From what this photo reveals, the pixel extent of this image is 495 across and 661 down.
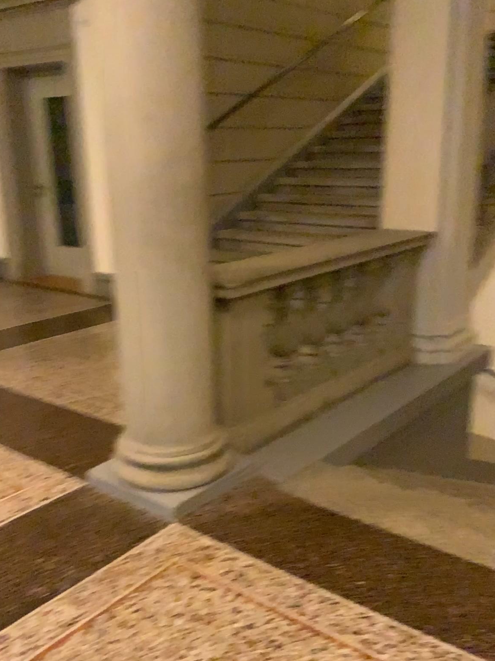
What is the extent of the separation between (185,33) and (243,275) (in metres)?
1.02

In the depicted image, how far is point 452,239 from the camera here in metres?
4.56

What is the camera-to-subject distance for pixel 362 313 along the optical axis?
401cm

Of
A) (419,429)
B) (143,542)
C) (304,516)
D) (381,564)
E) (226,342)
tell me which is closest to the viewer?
(381,564)

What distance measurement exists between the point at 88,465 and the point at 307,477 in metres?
1.03

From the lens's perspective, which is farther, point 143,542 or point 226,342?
point 226,342

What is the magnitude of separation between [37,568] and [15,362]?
2.50 m

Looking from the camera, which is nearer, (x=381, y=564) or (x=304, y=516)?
(x=381, y=564)

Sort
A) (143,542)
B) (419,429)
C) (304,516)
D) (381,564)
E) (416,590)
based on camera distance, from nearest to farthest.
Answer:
1. (416,590)
2. (381,564)
3. (143,542)
4. (304,516)
5. (419,429)

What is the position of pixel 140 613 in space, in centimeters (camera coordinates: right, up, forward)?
(-35, -91, 218)

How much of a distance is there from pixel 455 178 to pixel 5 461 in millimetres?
3173

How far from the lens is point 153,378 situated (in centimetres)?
277

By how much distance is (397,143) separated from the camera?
14.8 ft

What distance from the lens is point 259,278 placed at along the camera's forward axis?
314 centimetres

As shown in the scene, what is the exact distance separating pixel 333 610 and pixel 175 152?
1.69m

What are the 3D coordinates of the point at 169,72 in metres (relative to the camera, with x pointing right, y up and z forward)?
(-0.28, 0.92, 2.47)

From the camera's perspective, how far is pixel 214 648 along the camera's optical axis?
2020mm

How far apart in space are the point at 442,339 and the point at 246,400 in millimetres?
2026

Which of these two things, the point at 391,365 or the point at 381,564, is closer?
the point at 381,564

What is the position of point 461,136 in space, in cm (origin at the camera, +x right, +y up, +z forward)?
(135, 122, 434)

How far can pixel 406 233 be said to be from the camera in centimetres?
434

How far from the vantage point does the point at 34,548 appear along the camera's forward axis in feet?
8.34

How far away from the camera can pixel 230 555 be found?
248 centimetres
